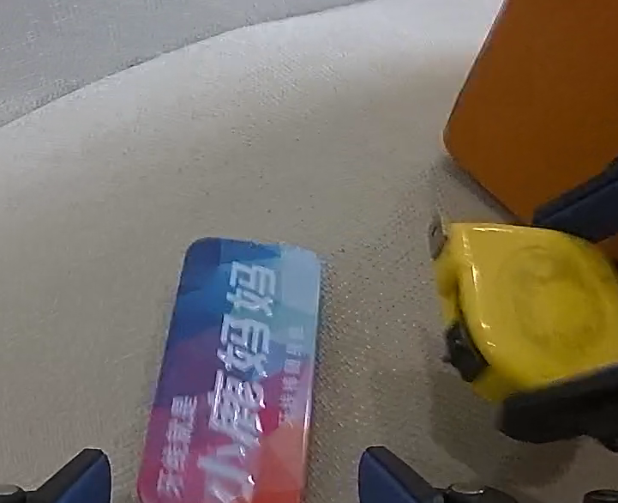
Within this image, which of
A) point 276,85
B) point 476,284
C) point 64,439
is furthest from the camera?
point 276,85

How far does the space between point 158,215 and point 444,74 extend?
17.7cm

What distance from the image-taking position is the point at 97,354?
0.712ft

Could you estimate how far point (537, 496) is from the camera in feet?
0.65

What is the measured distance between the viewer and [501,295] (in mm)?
157

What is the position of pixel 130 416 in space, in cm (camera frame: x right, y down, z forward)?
(-5.9, 5.5, 20.4)

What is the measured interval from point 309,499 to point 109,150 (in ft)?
0.58

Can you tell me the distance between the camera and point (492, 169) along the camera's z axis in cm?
26.7

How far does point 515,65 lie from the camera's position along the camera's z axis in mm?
233

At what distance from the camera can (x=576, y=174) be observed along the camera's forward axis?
0.761 feet

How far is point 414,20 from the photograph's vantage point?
1.214 ft

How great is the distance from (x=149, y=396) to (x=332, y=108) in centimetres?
16.9

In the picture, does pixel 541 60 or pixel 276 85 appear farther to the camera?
pixel 276 85

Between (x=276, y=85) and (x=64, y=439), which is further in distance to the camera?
(x=276, y=85)

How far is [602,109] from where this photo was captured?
0.694 feet

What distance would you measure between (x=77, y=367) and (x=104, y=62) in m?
0.18

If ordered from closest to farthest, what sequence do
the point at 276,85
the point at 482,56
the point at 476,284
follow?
the point at 476,284 → the point at 482,56 → the point at 276,85

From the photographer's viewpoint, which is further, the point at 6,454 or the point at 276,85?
the point at 276,85

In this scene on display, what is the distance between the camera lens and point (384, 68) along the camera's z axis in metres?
0.34

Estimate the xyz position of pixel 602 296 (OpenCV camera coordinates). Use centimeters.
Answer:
(8.1, 1.1, 16.4)

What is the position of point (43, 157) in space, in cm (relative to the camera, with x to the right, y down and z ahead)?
(-12.0, -4.5, 27.4)

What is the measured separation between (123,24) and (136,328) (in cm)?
17.7

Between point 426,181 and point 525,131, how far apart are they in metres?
0.06
